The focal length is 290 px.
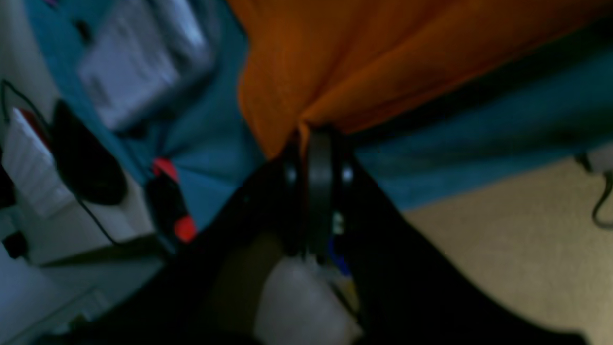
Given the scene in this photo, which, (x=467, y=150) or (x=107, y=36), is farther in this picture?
(x=107, y=36)

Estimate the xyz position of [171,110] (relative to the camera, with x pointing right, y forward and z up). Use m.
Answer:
(-0.090, 0.196, 0.041)

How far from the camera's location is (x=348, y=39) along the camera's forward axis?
102 millimetres

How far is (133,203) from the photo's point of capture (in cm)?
30.8

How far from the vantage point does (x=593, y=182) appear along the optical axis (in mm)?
687

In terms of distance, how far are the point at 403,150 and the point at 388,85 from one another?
0.03m

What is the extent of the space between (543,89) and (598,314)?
111.6cm

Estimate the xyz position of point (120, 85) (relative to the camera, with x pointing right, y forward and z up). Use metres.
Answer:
(-0.120, 0.189, 0.056)

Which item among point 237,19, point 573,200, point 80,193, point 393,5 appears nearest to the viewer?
point 393,5

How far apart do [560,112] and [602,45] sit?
2.0 centimetres

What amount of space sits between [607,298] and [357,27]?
1116mm

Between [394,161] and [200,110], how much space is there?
4.77 inches

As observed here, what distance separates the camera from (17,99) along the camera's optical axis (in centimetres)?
40.4

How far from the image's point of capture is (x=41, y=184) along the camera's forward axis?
1.432 feet

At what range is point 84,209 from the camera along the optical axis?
0.42m

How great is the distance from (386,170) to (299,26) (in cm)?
7.0

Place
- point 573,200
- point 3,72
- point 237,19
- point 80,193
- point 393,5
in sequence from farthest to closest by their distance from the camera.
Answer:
1. point 573,200
2. point 3,72
3. point 80,193
4. point 237,19
5. point 393,5

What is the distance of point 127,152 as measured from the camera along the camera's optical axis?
238 millimetres

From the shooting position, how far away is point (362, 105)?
0.11 meters

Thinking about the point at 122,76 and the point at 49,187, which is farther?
the point at 49,187

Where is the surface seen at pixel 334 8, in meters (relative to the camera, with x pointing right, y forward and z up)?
(0.010, 0.101, 0.057)

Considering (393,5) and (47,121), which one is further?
(47,121)

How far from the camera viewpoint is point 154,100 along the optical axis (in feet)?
0.60
